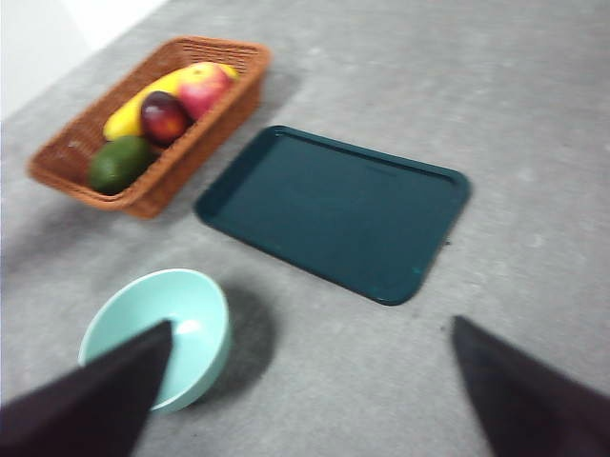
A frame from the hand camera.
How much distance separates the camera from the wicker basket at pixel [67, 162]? 54.3 cm
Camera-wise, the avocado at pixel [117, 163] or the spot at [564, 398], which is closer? the spot at [564, 398]
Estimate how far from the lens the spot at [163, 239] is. 47.6 cm
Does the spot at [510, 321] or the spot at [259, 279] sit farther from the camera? the spot at [259, 279]
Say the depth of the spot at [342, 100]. 56.4 cm
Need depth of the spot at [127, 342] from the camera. 10.5 cm
